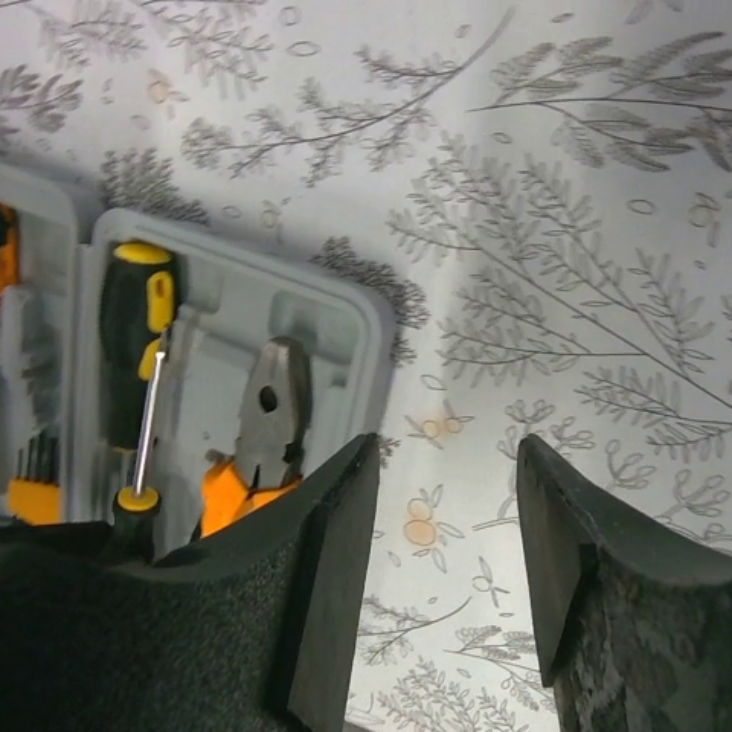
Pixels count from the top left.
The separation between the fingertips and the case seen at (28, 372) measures 21.7 cm.
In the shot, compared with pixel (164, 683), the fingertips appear higher.
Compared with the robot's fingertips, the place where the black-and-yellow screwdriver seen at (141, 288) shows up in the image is higher.
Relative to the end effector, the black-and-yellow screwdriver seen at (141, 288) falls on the left.
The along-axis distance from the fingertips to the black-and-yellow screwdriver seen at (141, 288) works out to 7.9 cm.
